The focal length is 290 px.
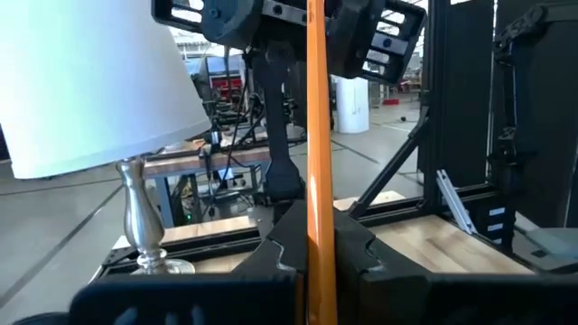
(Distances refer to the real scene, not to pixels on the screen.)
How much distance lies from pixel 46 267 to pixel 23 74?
2672 mm

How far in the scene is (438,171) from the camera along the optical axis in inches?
26.51

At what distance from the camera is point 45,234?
2.83 meters

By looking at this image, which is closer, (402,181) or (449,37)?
(449,37)

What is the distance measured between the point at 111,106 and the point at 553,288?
0.39 m

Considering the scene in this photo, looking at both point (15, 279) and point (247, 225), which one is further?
point (15, 279)

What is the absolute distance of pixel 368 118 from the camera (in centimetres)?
599.5

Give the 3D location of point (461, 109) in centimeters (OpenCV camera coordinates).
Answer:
(42.8, -13.9, 73.1)

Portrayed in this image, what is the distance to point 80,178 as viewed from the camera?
15.280 ft

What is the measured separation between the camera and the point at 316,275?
7.5 cm

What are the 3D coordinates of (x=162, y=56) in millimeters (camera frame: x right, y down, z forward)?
(-167, -141, 377)

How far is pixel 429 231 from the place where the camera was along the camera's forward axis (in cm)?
63.9

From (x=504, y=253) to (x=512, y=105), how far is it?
371 mm

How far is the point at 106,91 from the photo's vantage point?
330mm

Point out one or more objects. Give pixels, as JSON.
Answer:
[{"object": "orange pencil", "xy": [317, 154]}]

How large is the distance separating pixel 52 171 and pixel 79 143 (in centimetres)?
4.2

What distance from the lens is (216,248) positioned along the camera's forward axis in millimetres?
619

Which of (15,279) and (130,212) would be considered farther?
(15,279)
